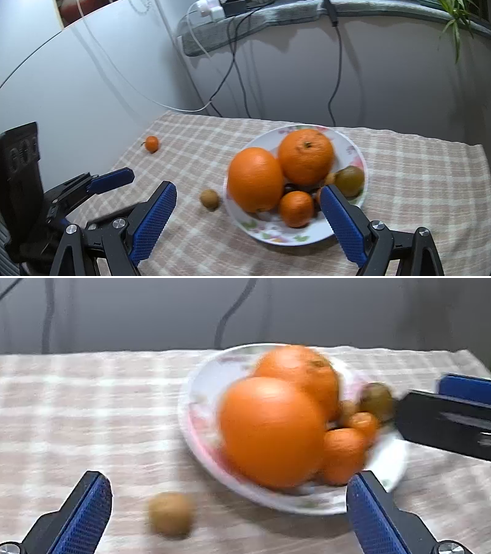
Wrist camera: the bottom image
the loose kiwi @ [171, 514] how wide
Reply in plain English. The loose kiwi @ [171, 514] measures 28 millimetres across.
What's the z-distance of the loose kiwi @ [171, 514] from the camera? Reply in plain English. The distance between the lens and the loose kiwi @ [171, 514] is 210 millimetres.
